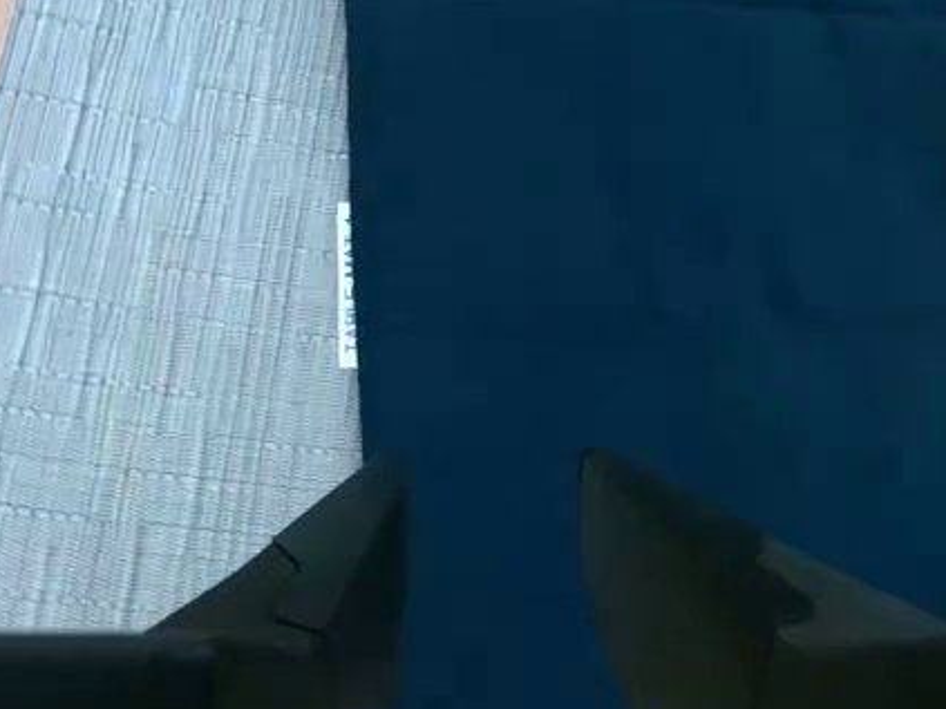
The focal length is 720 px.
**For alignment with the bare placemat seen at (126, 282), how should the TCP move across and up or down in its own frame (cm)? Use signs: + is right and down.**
(-9.1, -0.4)

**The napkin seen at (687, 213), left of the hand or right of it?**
right

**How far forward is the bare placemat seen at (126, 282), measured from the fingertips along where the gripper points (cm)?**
9.6

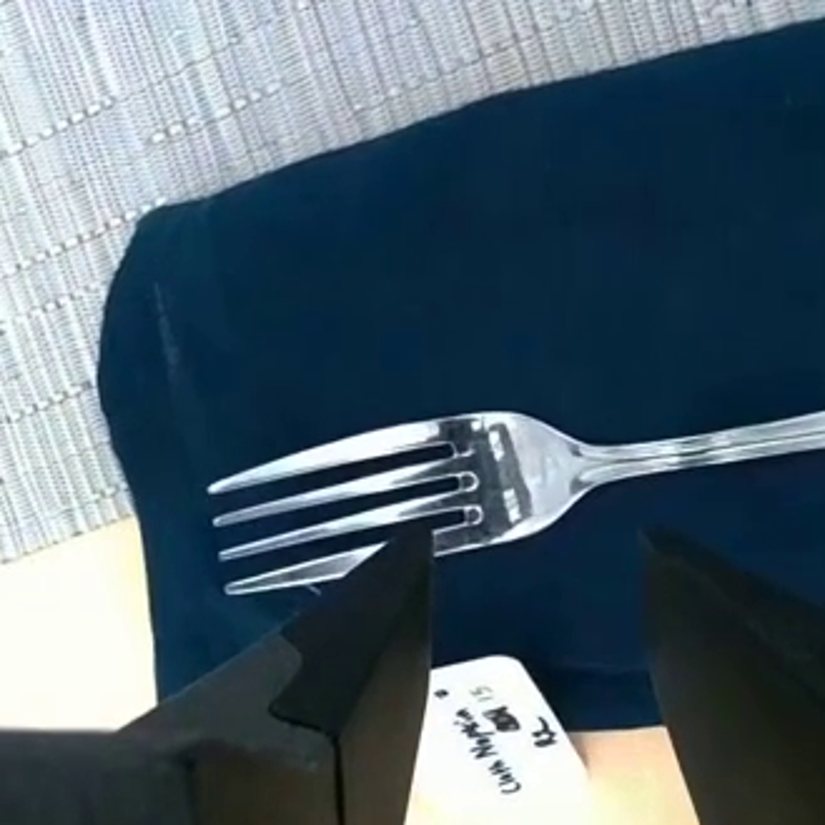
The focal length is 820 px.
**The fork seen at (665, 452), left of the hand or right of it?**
right

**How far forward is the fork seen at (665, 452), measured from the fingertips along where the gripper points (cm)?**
5.3

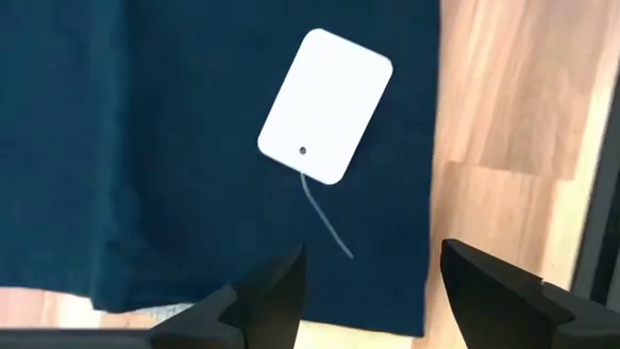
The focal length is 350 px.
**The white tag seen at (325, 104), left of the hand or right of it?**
left

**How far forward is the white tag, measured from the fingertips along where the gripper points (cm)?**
3.6

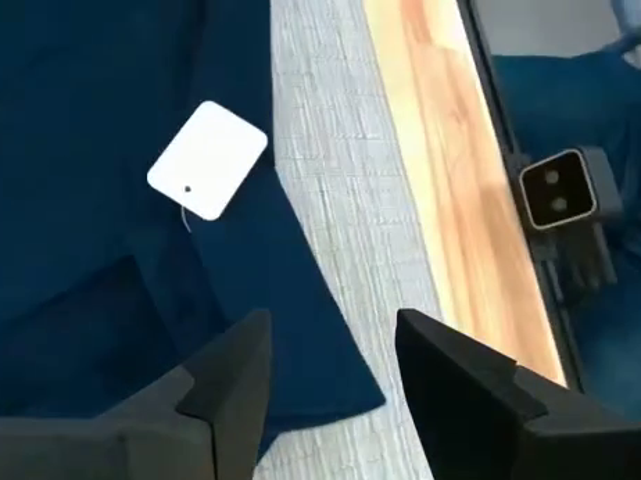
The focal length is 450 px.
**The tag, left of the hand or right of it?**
left

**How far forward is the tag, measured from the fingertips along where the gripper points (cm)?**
12.0

